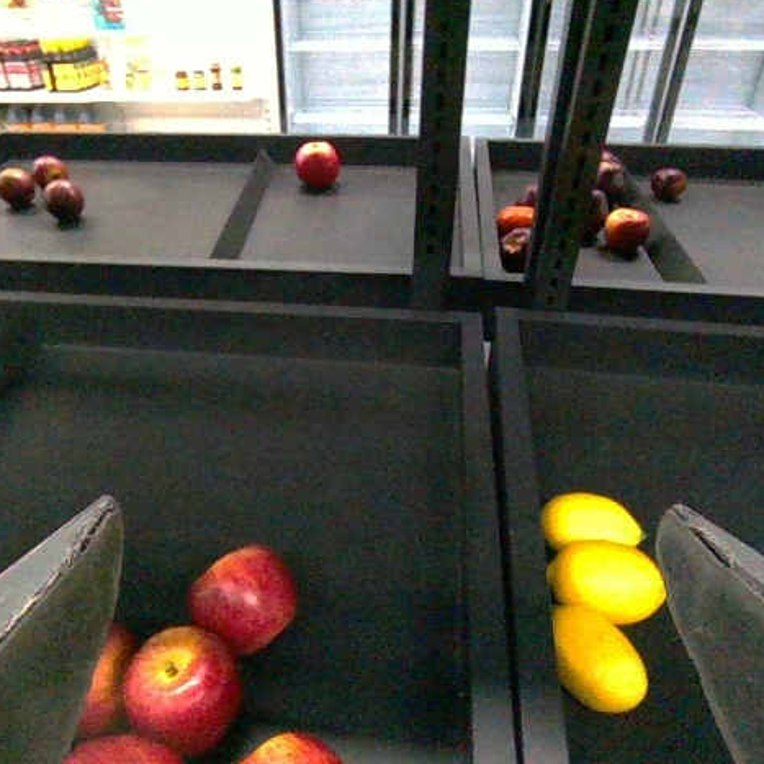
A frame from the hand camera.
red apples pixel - (241,597)
